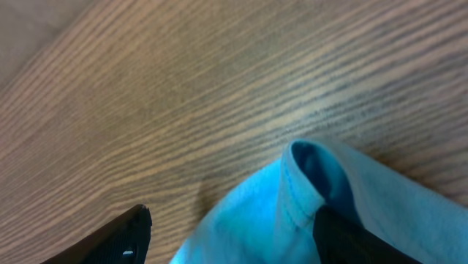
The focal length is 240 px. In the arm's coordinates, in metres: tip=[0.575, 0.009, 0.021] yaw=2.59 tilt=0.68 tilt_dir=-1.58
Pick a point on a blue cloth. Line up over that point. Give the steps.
Blue cloth: at (254, 230)
Going straight down, the gripper lands at: (248, 209)
Error right in the image ≈ 0.002 m
Error up in the image ≈ -0.009 m
Image right, in the arm's axes = (cos(yaw), sin(yaw)) = (cos(2.59), sin(2.59)) = (-0.852, 0.524)
Image up, in the arm's axes = (-sin(yaw), cos(yaw)) = (-0.524, -0.852)
Move = error right × image right + error up × image up = 0.002 × (-0.852, 0.524) + (-0.009) × (-0.524, -0.852) = (0.003, 0.009) m
New position = tip + move = (0.575, 0.009) + (0.003, 0.009) = (0.578, 0.018) m
Distance to move = √(0.003² + 0.009²) = 0.009 m
Lined up before the move (within 0.02 m)? 0.009 < 0.02, so yes
